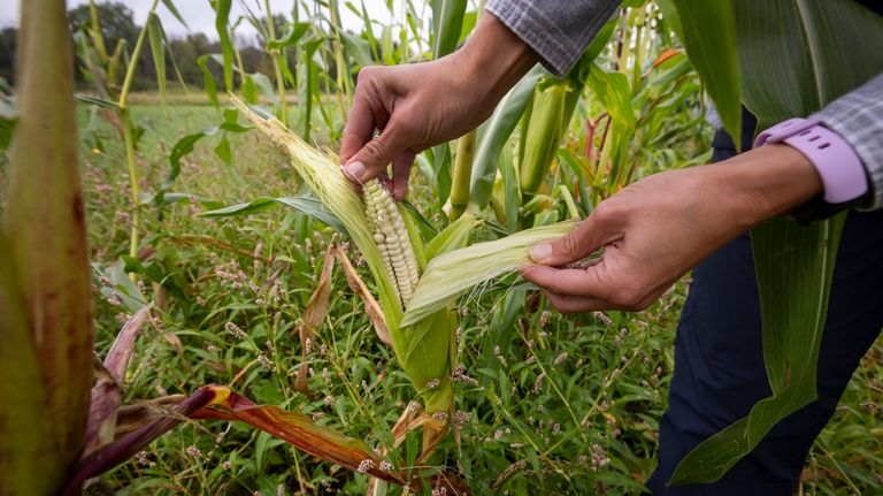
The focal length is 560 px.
Depth to the corn cob @ (391, 239), please. (Unit: centimetres) A rough figure will do. Say it as you would aloud.
forty-three centimetres
So how far away from us is the wristwatch @ (826, 163) in this picture? (Unit: centimetres) A rough figure will do. Say it as you would aloud.
thirty-two centimetres
At what distance from the camera does point (880, 284) appear? (Unit: centimetres) A rough figure will do. Say it as you would aloud.
forty-five centimetres
please estimate depth for the corn husk @ (350, 211)
(Unit: centimetres) A rough figure will do. Say it as you would aloud.
forty-four centimetres
Say the depth of the green leaf @ (782, 338). (Unit: centimetres) A rough figure will do. Say it as you would aloud.
thirty-six centimetres
what depth is point (718, 55) at
(Unit: centimetres) A rough figure will do. Say it as you would aloud.
twenty-five centimetres
